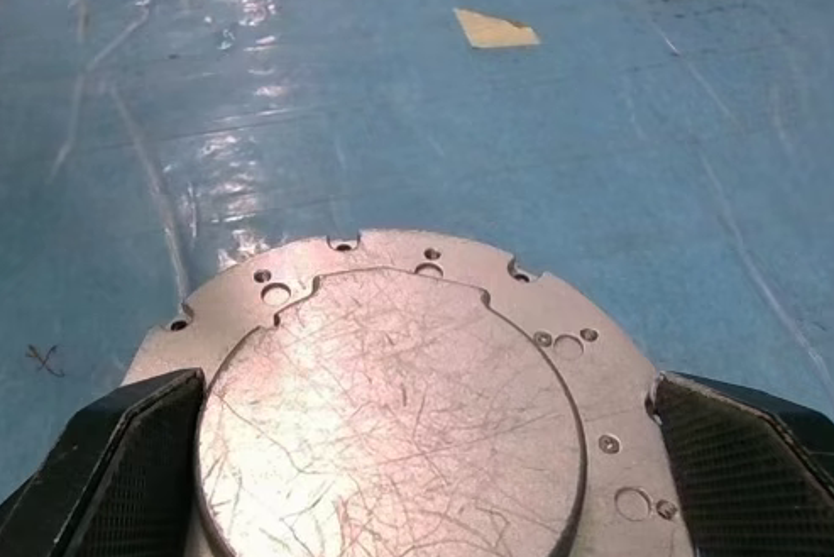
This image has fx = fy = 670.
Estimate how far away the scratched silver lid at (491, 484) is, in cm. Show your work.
Physical span: about 6.3 cm
Edge pixels: (198, 484), (670, 484)
Apparent span = 670 - 198 = 472 px
Depth = focal length * physical span / apparent span = 670 * 6.3 / 472 = 8.9 cm
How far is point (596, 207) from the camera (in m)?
0.18
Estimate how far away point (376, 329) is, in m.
0.10
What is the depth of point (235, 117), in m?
0.21
